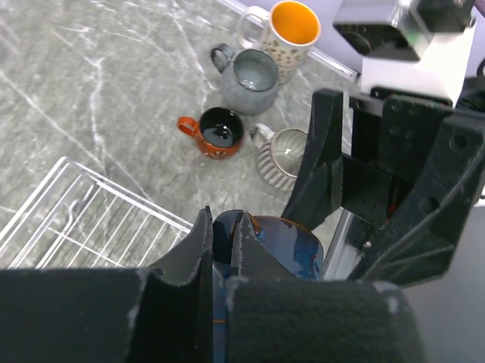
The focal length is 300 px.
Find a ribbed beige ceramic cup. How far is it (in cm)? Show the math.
Location: (282, 147)
Edges: (268, 183), (279, 131)
Apparent size = sqrt((279 - 268)^2 + (183 - 131)^2) = 53 px
Actual size: about 9.1 cm
Distance from the camera = focal length * actual size / apparent size = 300 * 9.1 / 53 = 51.5 cm
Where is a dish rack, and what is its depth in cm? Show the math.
Location: (79, 219)
Edges: (17, 212), (170, 212)
Apparent size = 170 - 17 = 153 px
Actual size: about 21.9 cm
Distance from the camera = focal length * actual size / apparent size = 300 * 21.9 / 153 = 42.9 cm
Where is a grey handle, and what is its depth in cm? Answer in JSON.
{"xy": [228, 52], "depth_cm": 48.2}
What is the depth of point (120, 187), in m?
0.469
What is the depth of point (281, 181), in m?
0.491
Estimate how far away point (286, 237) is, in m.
0.163
